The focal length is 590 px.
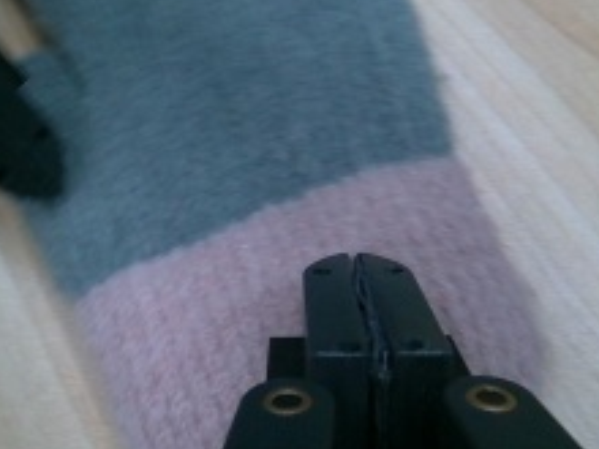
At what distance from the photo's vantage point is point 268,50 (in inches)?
5.59

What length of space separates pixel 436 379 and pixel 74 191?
9.3 cm

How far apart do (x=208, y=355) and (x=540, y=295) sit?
71mm

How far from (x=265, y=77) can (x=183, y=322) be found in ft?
0.211

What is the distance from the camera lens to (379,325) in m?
0.082

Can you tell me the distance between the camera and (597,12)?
14.7cm

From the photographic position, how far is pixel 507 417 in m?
0.065

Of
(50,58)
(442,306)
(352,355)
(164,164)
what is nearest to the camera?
(352,355)

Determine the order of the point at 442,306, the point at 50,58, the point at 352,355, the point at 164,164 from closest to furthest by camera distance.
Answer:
the point at 352,355, the point at 442,306, the point at 164,164, the point at 50,58

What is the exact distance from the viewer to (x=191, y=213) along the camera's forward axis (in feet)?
0.371

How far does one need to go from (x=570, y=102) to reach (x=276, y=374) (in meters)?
0.101

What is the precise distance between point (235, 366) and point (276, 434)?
0.121ft

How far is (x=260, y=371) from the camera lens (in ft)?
0.318

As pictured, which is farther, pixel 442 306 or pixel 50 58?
pixel 50 58

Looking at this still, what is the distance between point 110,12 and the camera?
0.147m

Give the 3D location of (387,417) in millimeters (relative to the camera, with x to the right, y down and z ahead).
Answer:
(11, 25, 74)

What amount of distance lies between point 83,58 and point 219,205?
59mm

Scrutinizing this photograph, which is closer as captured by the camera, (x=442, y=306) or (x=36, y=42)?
(x=442, y=306)

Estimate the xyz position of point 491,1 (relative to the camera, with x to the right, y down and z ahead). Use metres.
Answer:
(0.048, -0.055, 0.150)

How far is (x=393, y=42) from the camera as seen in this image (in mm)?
144

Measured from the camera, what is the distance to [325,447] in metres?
0.060

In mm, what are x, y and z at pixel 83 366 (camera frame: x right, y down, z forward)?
(-46, 30, 123)

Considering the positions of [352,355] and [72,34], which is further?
[72,34]
